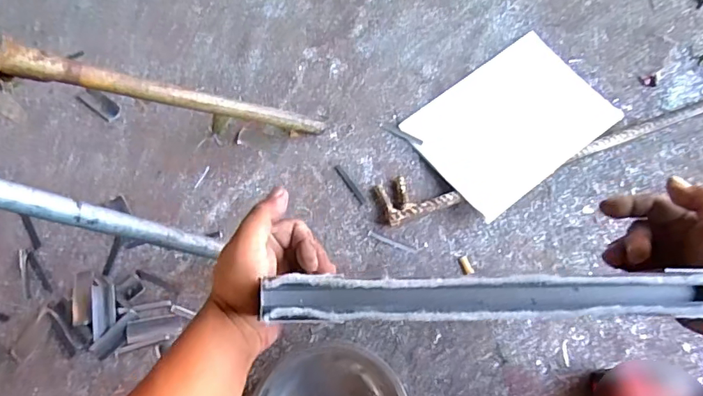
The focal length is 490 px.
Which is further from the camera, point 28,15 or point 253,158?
point 28,15

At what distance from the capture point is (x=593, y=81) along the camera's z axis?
833mm

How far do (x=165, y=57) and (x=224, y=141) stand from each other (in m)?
0.20

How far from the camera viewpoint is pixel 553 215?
0.77 metres

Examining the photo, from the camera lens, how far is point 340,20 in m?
0.86

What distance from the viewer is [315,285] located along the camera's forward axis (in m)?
0.36

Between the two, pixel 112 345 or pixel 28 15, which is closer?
pixel 112 345

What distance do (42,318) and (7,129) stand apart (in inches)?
13.04

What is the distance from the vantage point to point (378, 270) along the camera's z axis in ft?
2.44

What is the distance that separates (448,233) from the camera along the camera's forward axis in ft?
2.49

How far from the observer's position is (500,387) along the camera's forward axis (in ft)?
2.27

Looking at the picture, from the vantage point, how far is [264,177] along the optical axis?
2.566ft

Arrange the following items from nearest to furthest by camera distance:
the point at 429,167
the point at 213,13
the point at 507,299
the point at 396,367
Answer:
the point at 507,299 → the point at 396,367 → the point at 429,167 → the point at 213,13

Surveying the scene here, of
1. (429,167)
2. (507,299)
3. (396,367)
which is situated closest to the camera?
(507,299)

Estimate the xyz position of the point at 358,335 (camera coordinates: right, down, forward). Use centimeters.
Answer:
(1.0, 20.0, 71.9)

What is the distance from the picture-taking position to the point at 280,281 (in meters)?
0.36

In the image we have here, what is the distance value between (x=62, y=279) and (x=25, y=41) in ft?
1.43

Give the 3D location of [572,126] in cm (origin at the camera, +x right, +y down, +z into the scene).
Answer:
(36.2, -11.7, 80.0)

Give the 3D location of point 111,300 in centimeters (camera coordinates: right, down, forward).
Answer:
(-35.2, 15.1, 72.0)

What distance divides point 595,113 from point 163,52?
29.10 inches

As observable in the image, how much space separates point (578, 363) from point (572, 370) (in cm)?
1.2

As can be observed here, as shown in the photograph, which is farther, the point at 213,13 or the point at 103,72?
the point at 213,13

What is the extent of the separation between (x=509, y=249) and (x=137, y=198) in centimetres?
58.8
